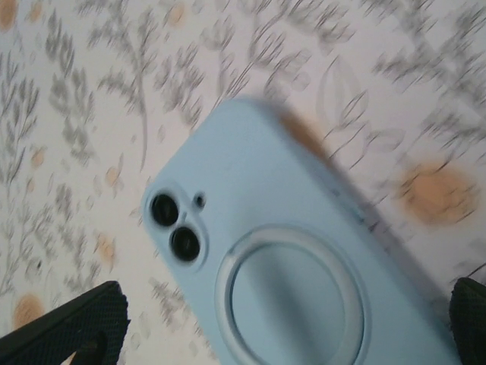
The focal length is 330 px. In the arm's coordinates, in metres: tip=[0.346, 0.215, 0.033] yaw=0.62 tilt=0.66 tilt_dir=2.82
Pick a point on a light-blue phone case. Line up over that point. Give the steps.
Light-blue phone case: pixel (301, 296)
Where the gripper would land: (308, 291)
Error right in the picture: about -0.003 m
Error up in the picture: about -0.002 m
Picture right, in the arm's axes = (cos(yaw), sin(yaw)) = (cos(0.62), sin(0.62)) = (0.814, 0.581)
Picture up, in the arm's axes = (-sin(yaw), cos(yaw)) = (-0.581, 0.814)
Move = error right * picture right + error up * picture up = -0.003 * (0.814, 0.581) + (-0.002) * (-0.581, 0.814) = (-0.001, -0.003) m
New position = tip + move = (0.346, 0.215) + (-0.001, -0.003) = (0.345, 0.212) m
Length of the move = sqrt((-0.001)^2 + (-0.003)^2) = 0.003 m
Already lined up (within 0.02 m)? 0.003 < 0.02, so yes
